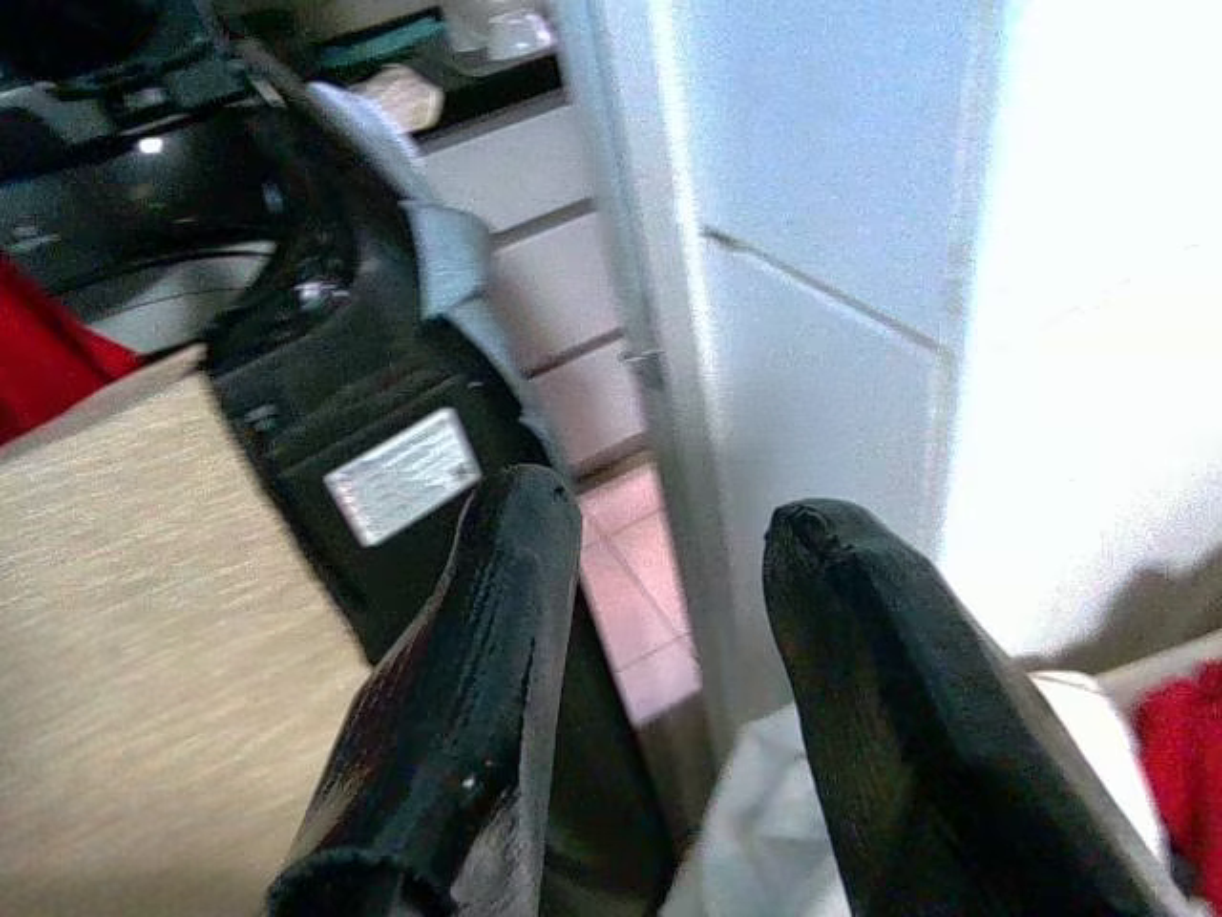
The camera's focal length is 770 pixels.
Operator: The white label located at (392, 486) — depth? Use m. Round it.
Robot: about 0.35 m
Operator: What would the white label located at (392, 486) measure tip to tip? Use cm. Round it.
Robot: about 6 cm
